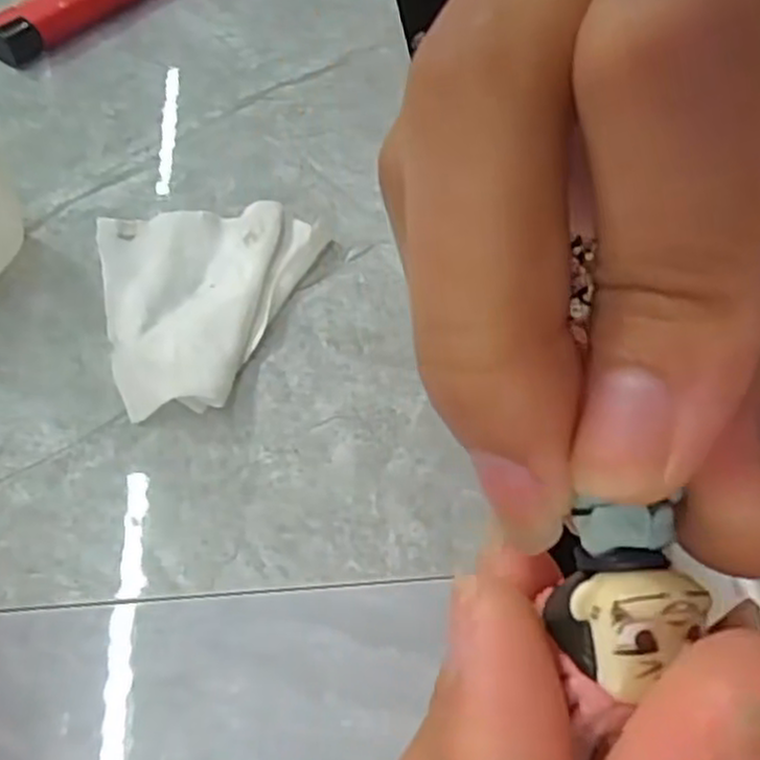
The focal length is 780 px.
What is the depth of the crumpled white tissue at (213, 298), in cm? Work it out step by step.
Edges: (97, 240), (330, 240)
True size ≈ 5.7 cm
Size in the image = 330 − 97 = 233 px
Distance = focal length × true size / size in the image = 780 × 5.7 / 233 = 19.1 cm
